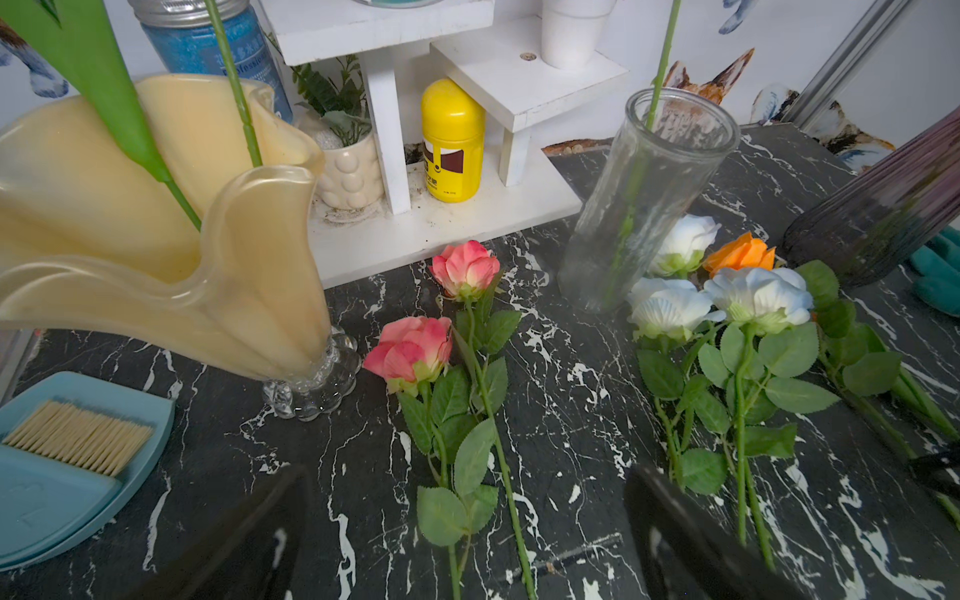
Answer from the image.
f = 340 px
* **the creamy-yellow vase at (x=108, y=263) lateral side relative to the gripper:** Left
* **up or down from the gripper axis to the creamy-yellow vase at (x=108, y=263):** Up
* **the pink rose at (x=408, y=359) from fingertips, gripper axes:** 5 centimetres to the left, 9 centimetres down and 18 centimetres forward
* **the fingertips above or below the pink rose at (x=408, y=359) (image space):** Below
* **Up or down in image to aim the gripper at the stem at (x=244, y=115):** Up
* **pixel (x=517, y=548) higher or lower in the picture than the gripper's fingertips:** Lower
